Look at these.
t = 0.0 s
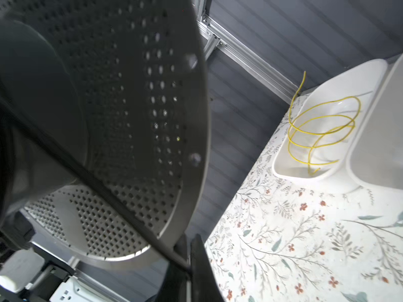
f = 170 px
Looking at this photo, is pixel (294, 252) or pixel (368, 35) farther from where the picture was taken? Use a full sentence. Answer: Of pixel (294, 252) and pixel (368, 35), the more remote from the camera is pixel (368, 35).
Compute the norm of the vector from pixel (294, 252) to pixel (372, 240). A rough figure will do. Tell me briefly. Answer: The distance from pixel (294, 252) to pixel (372, 240) is 117mm.
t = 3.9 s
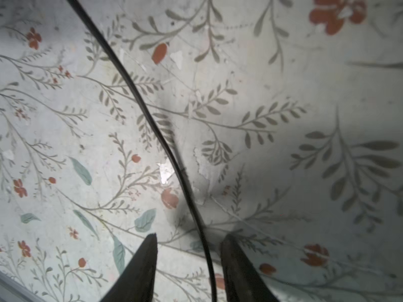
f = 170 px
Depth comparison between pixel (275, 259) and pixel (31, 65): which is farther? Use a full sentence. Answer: Seen from the camera, of pixel (275, 259) and pixel (31, 65) the further one is pixel (31, 65).
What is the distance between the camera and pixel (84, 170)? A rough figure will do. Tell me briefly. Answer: The range from the camera to pixel (84, 170) is 121mm.
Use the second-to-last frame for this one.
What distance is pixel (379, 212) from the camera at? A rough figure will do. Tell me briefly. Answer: The camera's distance to pixel (379, 212) comes out to 252mm.
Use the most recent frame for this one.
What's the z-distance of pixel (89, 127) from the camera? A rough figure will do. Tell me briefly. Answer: The range from the camera to pixel (89, 127) is 113mm.
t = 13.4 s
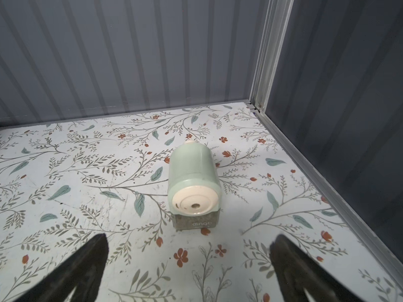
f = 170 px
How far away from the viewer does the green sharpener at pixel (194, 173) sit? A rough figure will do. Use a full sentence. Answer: In camera coordinates, the green sharpener at pixel (194, 173) has a depth of 164mm.
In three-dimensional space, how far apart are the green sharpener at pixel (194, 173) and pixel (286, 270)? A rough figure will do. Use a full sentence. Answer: From the green sharpener at pixel (194, 173) to pixel (286, 270) it is 98mm.
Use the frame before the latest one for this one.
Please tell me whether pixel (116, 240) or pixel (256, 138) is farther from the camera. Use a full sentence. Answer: In terms of distance to the camera, between pixel (116, 240) and pixel (256, 138) the larger belongs to pixel (116, 240).
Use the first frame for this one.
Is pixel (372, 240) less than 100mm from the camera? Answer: no
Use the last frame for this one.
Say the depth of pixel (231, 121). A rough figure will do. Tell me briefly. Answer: Along the camera's viewing axis, pixel (231, 121) is 390mm out.
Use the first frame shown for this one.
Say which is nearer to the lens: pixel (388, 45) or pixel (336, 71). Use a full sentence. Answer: In the comparison between pixel (388, 45) and pixel (336, 71), the closer to the camera is pixel (388, 45).
